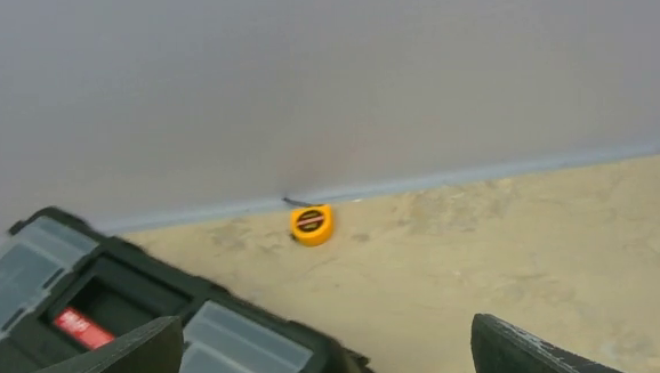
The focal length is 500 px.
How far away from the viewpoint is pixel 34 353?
0.391 meters

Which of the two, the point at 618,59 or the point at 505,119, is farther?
the point at 505,119

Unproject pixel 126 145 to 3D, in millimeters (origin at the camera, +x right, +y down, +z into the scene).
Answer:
(-283, -57, 690)

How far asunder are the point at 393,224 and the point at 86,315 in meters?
0.386

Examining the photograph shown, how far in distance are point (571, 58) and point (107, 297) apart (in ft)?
1.777

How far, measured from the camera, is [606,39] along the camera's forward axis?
1.777 feet

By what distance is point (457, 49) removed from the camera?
1.843ft

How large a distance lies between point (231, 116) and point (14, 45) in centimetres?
26.4

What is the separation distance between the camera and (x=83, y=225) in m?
0.491

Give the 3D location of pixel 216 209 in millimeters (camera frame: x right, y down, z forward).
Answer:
(-175, 36, 763)

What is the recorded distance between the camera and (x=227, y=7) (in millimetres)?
542

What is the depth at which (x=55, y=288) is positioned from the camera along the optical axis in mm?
438

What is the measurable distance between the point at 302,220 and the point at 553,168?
344 mm

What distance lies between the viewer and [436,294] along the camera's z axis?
0.572m

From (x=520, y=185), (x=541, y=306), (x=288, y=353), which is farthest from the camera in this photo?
(x=520, y=185)

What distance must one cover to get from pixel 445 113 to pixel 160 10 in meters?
0.354

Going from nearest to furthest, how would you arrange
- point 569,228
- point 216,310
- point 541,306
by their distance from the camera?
point 216,310, point 541,306, point 569,228

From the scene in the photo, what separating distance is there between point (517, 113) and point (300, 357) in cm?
43.4

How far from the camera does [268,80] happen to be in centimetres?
60.3

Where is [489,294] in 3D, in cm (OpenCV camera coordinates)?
(18.0, 12.3, 55.5)

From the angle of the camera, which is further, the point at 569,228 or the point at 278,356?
the point at 569,228

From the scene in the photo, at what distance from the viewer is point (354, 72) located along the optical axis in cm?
59.0

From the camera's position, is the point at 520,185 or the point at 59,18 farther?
the point at 520,185
